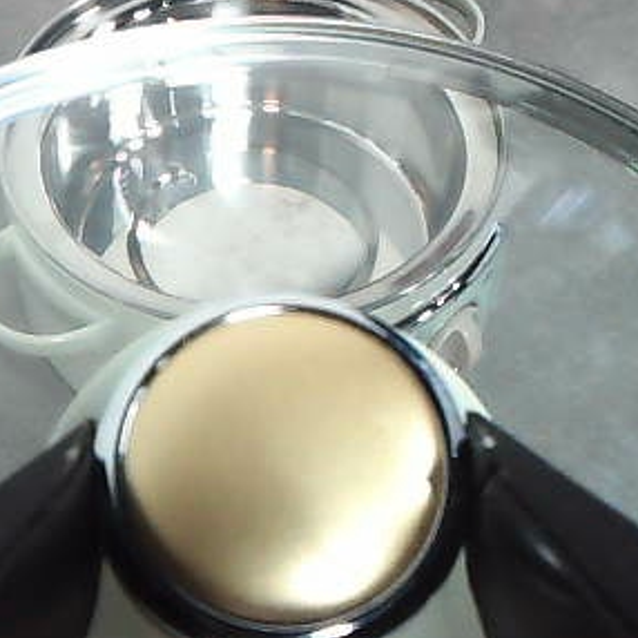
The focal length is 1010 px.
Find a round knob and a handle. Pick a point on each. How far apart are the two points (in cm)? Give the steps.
Round knob: pixel (288, 449), depth: about 11.3 cm
Handle: pixel (45, 344), depth: about 46.4 cm
Gap across the image: about 11.1 cm
Depth gap = 46.4 - 11.3 = 35.1 cm
Total distance = sqrt(gap across the image^2 + depth gap^2) = sqrt(11.1^2 + 35.1^2) = 36.8 cm
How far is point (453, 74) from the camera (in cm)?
21.3
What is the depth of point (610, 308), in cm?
57.5
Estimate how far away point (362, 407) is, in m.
0.12
